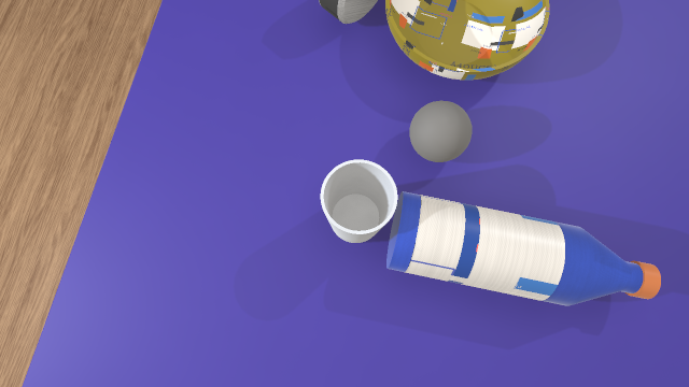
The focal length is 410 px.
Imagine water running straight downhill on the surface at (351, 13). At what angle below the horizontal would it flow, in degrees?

90

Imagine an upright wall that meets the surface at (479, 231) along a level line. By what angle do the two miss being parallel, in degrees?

80

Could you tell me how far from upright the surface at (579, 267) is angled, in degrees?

80

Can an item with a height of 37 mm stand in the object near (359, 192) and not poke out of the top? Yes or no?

yes

